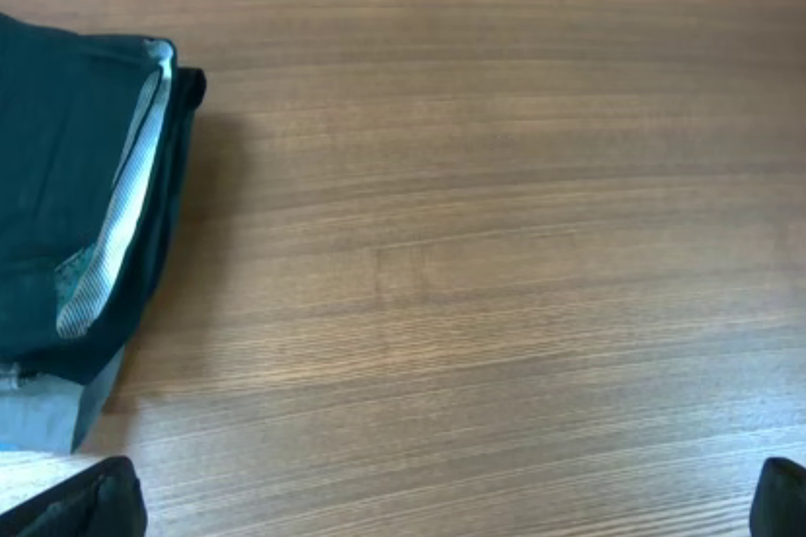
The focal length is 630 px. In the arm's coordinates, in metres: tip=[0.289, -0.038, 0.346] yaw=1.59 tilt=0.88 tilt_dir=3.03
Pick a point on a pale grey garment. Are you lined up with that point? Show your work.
Pale grey garment: pixel (37, 419)
Spot straight below the gripper: (360, 530)
Error right in the picture: about -0.189 m
Error up in the picture: about 0.054 m
Picture right, in the arm's axes = (cos(yaw), sin(yaw)) = (cos(1.59), sin(1.59)) = (-0.019, 1.000)
Picture up, in the arm's axes = (-sin(yaw), cos(yaw)) = (-1.000, -0.019)
Move = error right * picture right + error up * picture up = -0.189 * (-0.019, 1.000) + 0.054 * (-1.000, -0.019) = (-0.050, -0.190) m
Target = tip + move = (0.289, -0.038) + (-0.050, -0.190) = (0.239, -0.228) m
Length of the move = sqrt((-0.050)^2 + (-0.190)^2) = 0.196 m
Lined up (within 0.02 m)? 0.196 >= 0.02, so no
